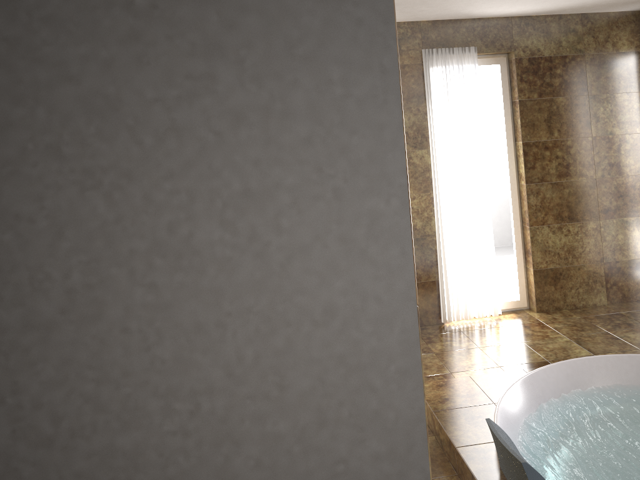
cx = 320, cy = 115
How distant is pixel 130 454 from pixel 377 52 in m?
0.43

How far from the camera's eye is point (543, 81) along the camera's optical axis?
4605 millimetres

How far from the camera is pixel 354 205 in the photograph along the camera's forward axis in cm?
52

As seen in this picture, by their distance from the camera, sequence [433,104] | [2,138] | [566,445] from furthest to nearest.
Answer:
[433,104]
[566,445]
[2,138]

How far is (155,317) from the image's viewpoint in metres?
0.49

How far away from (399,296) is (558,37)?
465cm

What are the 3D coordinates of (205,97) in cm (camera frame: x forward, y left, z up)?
(51, 11, 2)

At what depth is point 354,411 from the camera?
510 mm

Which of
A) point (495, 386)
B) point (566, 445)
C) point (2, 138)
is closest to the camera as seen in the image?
point (2, 138)

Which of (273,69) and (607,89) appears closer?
(273,69)

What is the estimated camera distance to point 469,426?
104 inches

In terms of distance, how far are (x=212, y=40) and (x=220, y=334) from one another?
0.27m

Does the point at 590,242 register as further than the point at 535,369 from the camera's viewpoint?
Yes

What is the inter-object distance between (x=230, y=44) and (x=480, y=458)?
2.59 meters

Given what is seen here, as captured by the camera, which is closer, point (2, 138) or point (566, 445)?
point (2, 138)

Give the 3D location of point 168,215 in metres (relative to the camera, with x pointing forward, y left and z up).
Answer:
(0.50, 0.14, -0.09)

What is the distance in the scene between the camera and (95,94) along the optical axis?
1.63 feet

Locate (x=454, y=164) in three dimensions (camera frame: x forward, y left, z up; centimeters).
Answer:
(446, -111, -40)

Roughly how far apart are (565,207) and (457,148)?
1070 millimetres

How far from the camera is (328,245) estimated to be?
1.68 feet

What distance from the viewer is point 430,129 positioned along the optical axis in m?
4.43

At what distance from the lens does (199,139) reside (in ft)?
1.65

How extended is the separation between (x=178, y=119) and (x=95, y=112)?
75 millimetres
